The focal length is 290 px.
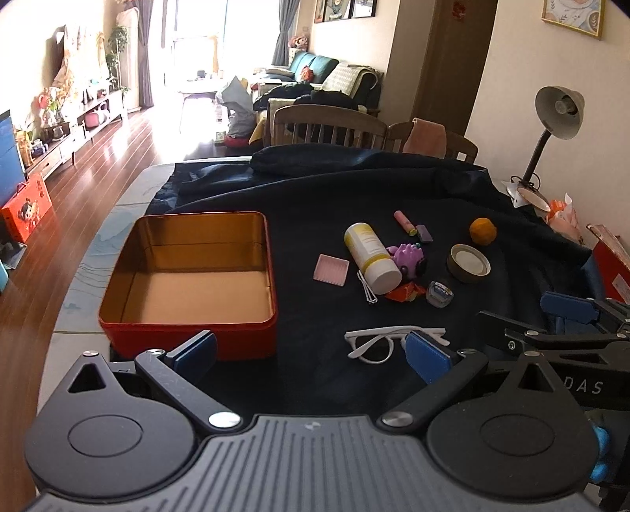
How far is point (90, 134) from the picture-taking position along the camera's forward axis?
2.451 m

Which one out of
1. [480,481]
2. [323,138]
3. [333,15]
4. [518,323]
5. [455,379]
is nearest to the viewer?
[480,481]

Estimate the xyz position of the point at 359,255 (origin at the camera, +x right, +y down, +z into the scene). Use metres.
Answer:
(0.066, -0.010, 0.399)

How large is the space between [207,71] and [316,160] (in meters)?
4.369

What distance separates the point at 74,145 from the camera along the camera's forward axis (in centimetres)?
212.6

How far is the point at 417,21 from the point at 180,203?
226.9 centimetres

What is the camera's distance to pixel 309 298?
1.222ft

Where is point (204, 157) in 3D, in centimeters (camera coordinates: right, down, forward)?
(-99.2, -98.0, 250.0)

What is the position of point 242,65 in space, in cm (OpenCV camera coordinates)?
(-109.1, -314.9, 385.0)

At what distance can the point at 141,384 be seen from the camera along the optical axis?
7.8 cm

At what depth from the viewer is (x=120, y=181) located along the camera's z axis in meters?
2.043

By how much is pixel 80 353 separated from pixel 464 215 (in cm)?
70.1

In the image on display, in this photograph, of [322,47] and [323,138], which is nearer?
[323,138]

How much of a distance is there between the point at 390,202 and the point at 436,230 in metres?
0.107

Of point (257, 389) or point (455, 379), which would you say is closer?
point (455, 379)

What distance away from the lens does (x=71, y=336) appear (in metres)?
0.269

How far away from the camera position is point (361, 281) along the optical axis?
1.326 feet

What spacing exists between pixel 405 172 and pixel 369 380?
0.442 meters

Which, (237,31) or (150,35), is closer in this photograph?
(150,35)

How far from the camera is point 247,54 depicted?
3759 millimetres

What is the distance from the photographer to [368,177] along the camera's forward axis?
1.785 ft

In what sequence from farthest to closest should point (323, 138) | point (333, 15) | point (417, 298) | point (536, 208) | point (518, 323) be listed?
point (333, 15), point (323, 138), point (536, 208), point (417, 298), point (518, 323)

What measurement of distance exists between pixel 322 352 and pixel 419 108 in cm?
242.4
